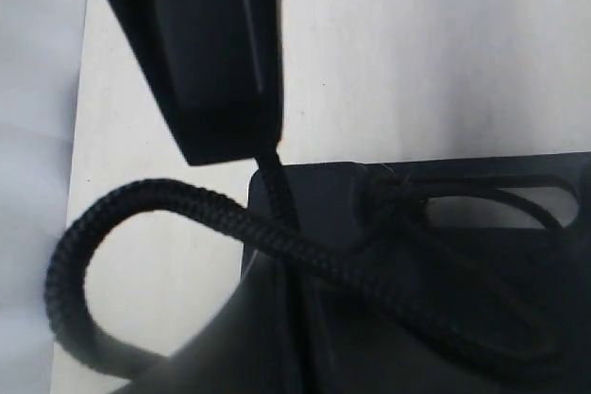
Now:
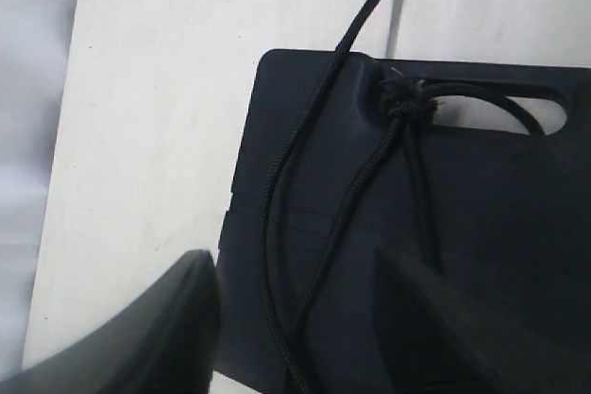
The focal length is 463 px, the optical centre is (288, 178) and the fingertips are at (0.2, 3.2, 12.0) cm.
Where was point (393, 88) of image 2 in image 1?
[384, 193]
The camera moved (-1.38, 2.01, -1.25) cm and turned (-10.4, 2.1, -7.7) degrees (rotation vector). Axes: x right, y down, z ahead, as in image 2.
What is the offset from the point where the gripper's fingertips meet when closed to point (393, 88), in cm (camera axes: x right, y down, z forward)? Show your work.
Match in image 1: (384, 193)
Lens distortion: small
With the camera's turn undone = (384, 193) rotated by (10.4, -2.1, 7.7) degrees = (370, 121)
Disparity in y = 121 - 88 = 33 px
Pixels from centre = 121 - 178 = -57 px
Depth = (focal length · move down - pixels from centre · move ahead) / disparity = (463 · 2.01 - (-57) · (-1.25)) / 33 = (930.63 - 71.25) / 33 = 859.38 / 33 = 26.0 cm
Right of the camera = (x - centre x) · depth / focal length = (393 - 288) · 26.0 / 463 = 5.9 cm
Down from the camera = (y - centre y) · depth / focal length = (88 - 178) · 26.0 / 463 = -5.1 cm
Offset = (right, down, depth) - fingertips = (5.9, -5.1, 26.0) - (0.2, 3.2, 12.0) = (5.7, -8.3, 14.0) cm
Is that point where the fingertips would close? no
